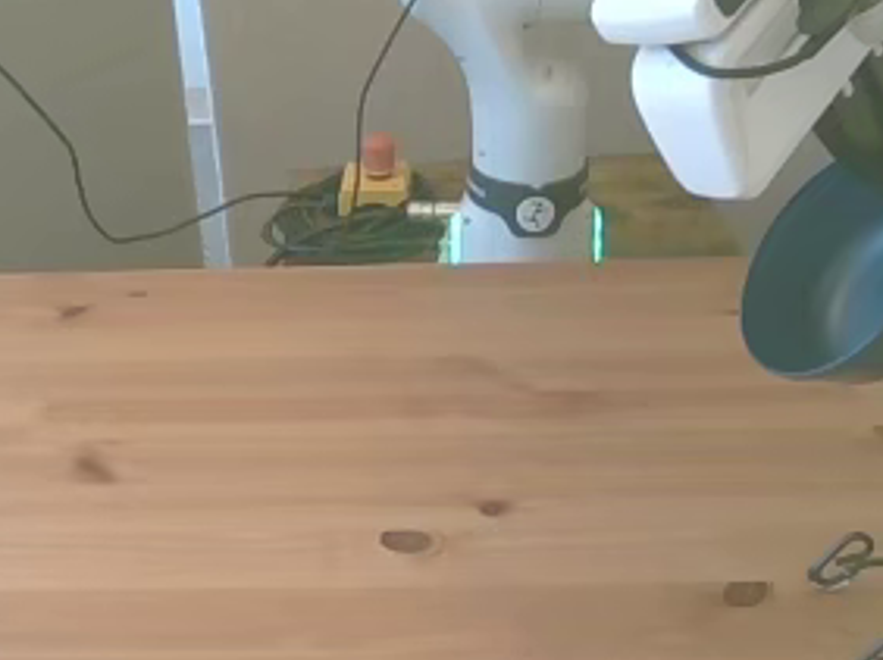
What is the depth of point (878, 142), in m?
0.58
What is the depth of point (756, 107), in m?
0.53
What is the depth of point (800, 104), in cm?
53.8
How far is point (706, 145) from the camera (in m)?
0.52
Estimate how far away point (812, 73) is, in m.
0.54
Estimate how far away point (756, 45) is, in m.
0.52
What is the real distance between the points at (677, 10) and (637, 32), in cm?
2.4
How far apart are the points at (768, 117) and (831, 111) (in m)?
0.06
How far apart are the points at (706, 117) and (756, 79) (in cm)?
3.6
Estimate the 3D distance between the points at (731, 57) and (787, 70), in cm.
4.2
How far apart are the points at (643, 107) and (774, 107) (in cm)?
5.6
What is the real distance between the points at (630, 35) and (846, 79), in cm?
12.1
